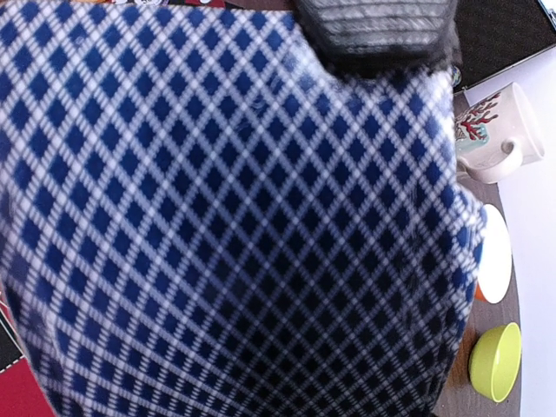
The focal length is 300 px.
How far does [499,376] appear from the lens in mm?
301

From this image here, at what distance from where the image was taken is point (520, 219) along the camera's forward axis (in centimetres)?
41.4

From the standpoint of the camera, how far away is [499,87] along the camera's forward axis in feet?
1.319

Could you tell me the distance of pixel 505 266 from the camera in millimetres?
302

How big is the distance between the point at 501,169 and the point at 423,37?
271 mm

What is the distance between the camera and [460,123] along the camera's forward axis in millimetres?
289

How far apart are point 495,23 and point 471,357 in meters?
0.507

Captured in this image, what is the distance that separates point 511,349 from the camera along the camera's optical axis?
0.309 m

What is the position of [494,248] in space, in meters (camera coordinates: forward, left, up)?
(0.316, -0.280, -0.056)

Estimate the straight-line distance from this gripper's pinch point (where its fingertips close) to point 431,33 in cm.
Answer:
10.0

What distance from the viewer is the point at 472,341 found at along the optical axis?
32.1cm

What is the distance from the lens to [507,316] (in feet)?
1.267

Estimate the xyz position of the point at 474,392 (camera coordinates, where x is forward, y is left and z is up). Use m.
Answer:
(0.310, -0.285, -0.275)

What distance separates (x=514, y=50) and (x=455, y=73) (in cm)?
12.5

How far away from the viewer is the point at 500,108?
237mm

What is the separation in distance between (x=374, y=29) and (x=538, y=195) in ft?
1.834

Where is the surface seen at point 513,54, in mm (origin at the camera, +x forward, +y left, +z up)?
(324, -369, 241)

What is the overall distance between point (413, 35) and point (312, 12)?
0.013m
